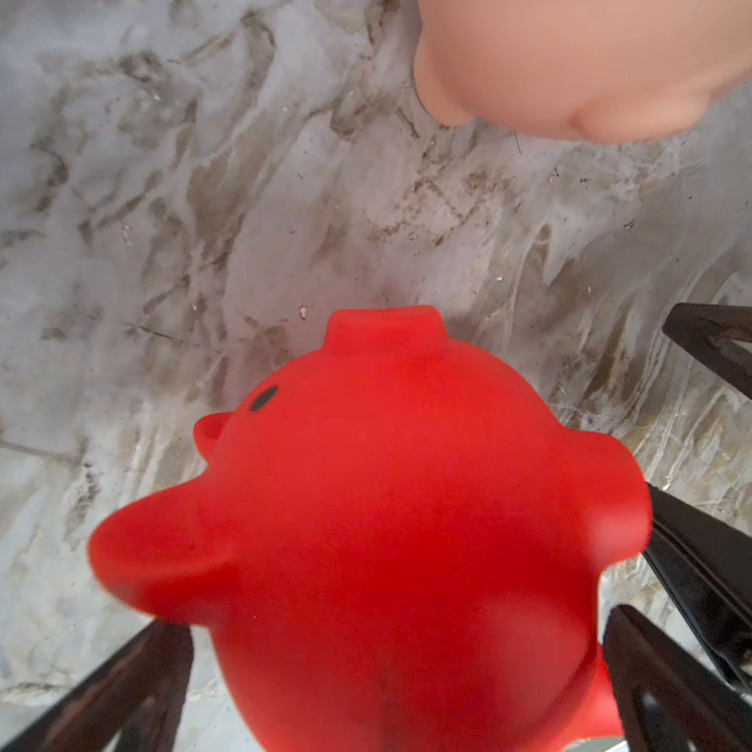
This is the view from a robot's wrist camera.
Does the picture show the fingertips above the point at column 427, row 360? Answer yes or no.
No.
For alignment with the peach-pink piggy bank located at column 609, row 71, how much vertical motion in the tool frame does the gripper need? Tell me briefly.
4.1 inches up relative to the gripper axis.
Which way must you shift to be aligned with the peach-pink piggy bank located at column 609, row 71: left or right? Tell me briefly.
Should be right.
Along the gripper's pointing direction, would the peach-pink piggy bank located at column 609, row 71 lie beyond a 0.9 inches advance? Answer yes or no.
yes
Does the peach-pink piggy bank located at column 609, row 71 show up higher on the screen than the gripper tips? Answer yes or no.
Yes.
